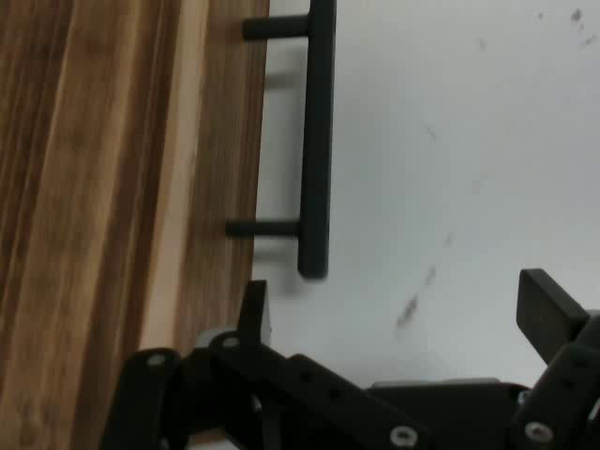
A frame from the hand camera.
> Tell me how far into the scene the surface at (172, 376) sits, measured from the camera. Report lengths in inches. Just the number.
4.7
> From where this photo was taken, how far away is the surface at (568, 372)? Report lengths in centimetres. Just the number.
11.0
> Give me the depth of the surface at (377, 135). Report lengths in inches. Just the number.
14.3
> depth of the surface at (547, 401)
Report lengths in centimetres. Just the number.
10.2
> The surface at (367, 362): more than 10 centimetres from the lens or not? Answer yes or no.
Yes
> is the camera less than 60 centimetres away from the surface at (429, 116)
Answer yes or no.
Yes
